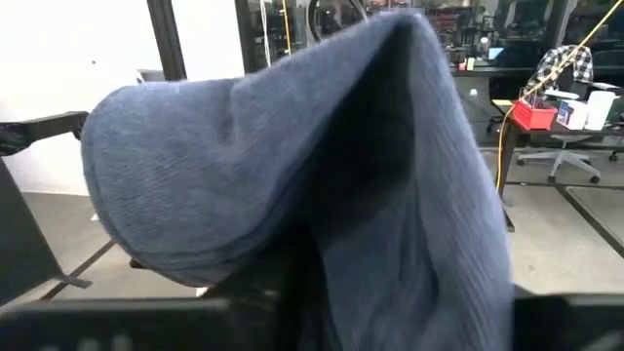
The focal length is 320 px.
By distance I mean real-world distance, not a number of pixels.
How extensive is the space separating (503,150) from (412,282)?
112.96 inches

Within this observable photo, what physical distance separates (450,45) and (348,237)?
428.8cm

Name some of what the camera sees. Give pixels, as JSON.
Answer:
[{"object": "hat", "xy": [292, 167]}]

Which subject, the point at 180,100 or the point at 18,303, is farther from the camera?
the point at 18,303

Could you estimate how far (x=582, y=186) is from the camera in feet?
9.717

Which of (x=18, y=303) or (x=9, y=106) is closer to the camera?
(x=18, y=303)

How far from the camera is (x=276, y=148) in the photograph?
0.075 m

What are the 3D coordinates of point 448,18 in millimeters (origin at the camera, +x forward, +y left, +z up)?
(3642, -1514, 1833)

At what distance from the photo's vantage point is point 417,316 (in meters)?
0.072

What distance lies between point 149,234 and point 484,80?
171.72 inches

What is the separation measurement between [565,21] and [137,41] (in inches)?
162.87

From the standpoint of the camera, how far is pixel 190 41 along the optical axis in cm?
314.1

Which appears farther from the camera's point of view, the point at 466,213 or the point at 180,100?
the point at 180,100

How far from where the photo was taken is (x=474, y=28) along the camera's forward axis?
3.633 meters

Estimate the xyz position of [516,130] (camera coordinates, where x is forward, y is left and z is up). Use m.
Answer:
(2.386, -1.512, 0.347)

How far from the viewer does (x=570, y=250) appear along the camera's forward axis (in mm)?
2190

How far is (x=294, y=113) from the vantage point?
0.239ft

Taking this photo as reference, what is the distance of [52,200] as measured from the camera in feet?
10.881
